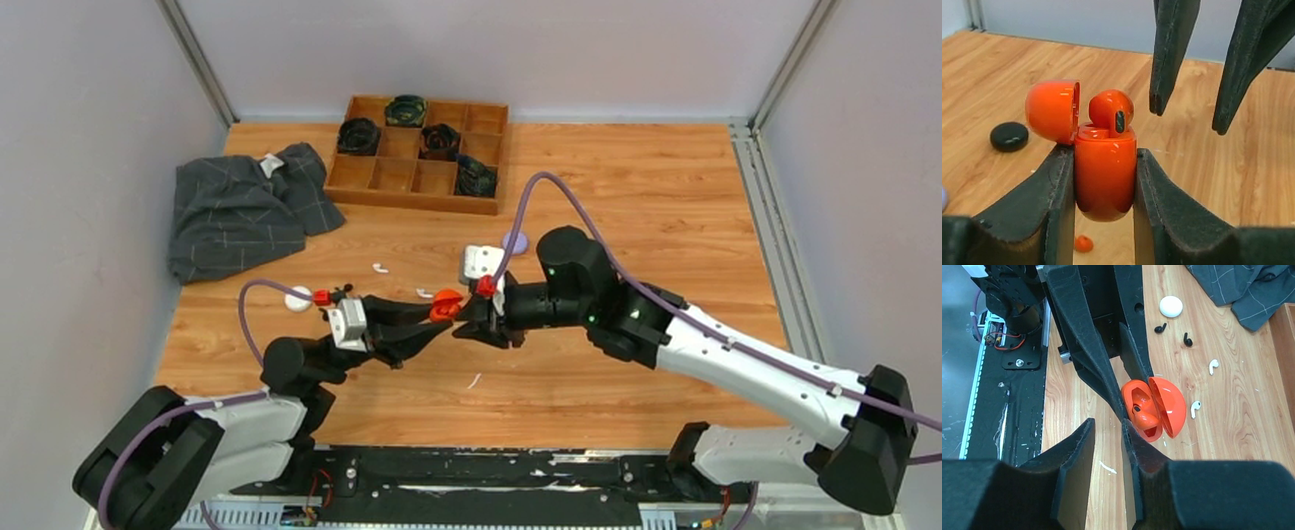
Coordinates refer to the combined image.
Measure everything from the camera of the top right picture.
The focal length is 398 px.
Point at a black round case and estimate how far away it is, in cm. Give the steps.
Pixel: (1010, 135)
Edges: (990, 137), (1028, 137)
Size in the image = 1028 - 990 = 38 px
Physical size ≈ 4.8 cm
Distance = focal length × physical size / size in the image = 398 × 4.8 / 38 = 50.3 cm
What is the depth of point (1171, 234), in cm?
6.7
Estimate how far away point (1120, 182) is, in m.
0.12
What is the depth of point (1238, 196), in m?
0.42
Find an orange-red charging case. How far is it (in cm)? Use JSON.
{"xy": [1105, 183], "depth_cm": 11.9}
